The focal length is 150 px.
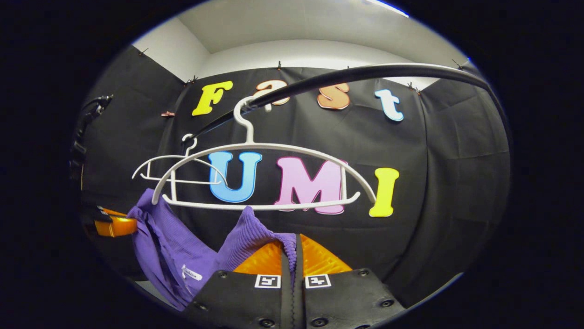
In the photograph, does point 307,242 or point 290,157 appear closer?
point 307,242

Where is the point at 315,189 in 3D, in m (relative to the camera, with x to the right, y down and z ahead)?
(0.111, 0.132, 0.699)

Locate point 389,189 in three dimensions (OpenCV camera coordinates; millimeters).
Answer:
(527, 153, 677)

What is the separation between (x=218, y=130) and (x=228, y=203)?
47.7cm

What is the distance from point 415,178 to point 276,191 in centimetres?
82.4

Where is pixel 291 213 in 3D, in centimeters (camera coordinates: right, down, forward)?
(-0.3, 26.8, 68.4)

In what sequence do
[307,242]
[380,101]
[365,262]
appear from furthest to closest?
1. [380,101]
2. [365,262]
3. [307,242]

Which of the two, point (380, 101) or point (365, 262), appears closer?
point (365, 262)

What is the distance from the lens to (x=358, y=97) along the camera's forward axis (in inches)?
30.15

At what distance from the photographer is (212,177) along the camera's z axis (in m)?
0.751

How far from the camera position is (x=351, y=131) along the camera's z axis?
0.735 meters

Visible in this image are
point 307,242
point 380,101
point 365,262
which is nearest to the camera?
point 307,242

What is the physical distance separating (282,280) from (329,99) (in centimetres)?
89.5

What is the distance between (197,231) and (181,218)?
5.89 inches

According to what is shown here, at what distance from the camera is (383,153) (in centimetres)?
70.8

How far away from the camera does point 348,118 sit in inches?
29.44

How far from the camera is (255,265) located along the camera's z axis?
0.078 m

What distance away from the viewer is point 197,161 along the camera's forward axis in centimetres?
77.9

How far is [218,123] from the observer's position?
0.936ft

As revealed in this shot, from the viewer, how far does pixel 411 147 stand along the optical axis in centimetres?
70.2

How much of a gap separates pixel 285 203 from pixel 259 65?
115.0 centimetres

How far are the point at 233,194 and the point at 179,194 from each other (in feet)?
1.343
